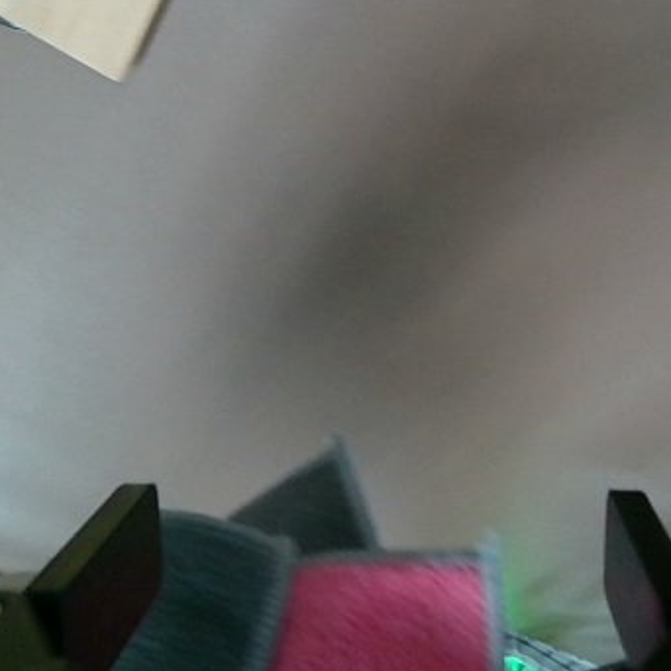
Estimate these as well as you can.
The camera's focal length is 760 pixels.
<question>what sideways move puts the gripper in line with the grey cloth located at (205, 636)? Tell me briefly.</question>
<answer>For the grey cloth located at (205, 636): 4.5 cm left.</answer>
<question>Distance the end effector must still advance to draw level with the grey cloth located at (205, 636)? Tell me briefly.</question>
<answer>Approximately 1.4 cm.</answer>
